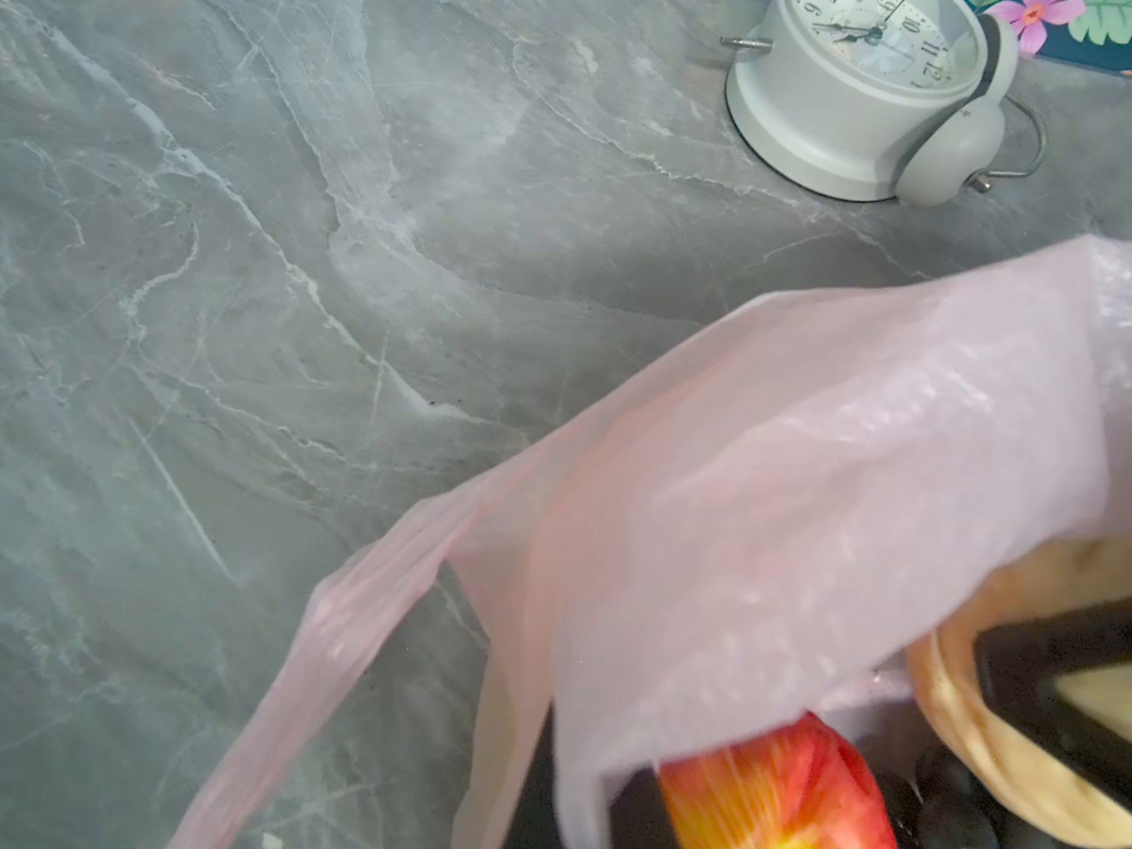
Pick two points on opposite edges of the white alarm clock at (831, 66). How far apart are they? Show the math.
True size ≈ 12.2 cm
Opposite edges: (734, 38), (1002, 116)
Size in pixels = √((1002 - 734)² + (116 - 38)²) = 279 px
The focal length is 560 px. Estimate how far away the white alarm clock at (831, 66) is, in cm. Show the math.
Depth = focal length · true size / size in pixels = 560 · 12.2 / 279 = 24.5 cm
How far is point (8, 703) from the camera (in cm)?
15.3
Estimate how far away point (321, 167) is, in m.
0.241
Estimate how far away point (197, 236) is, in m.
0.219
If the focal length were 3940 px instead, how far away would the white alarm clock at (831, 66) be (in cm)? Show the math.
Depth = focal length · true size / size in pixels = 3940 · 12.2 / 279 = 172.3 cm
